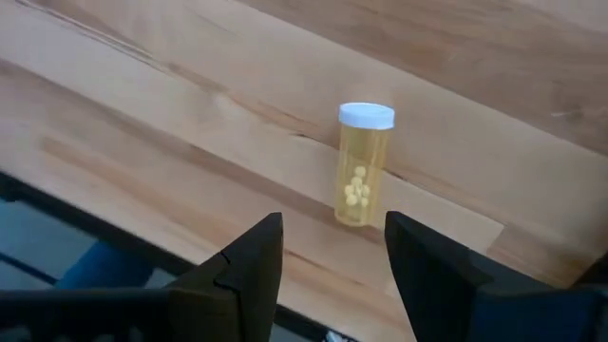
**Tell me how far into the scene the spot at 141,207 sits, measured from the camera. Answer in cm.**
That's 23.3 cm.

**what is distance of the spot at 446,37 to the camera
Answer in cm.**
Close to 14.9 cm.

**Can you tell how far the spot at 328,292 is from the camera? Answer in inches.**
It's 9.0 in away.

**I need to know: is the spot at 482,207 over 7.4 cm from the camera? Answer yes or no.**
Yes

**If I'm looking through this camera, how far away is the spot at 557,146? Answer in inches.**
The camera is 6.2 in from the spot at 557,146.

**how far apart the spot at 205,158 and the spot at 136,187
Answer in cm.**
About 6.6 cm.

